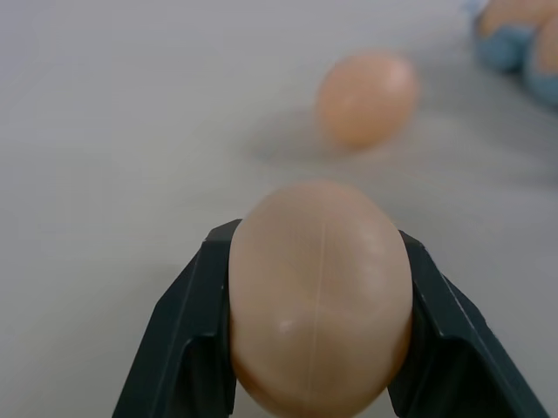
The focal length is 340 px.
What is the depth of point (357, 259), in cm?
6.4
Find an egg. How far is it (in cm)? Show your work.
Location: (320, 285)
Opposite edges: (230, 299), (411, 299)
Size in the image = 411 − 230 = 181 px
Physical size ≈ 3.4 cm
Distance = focal length × physical size / size in the image = 340 × 3.4 / 181 = 6.4 cm
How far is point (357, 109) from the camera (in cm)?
14.1
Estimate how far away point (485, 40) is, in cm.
20.1
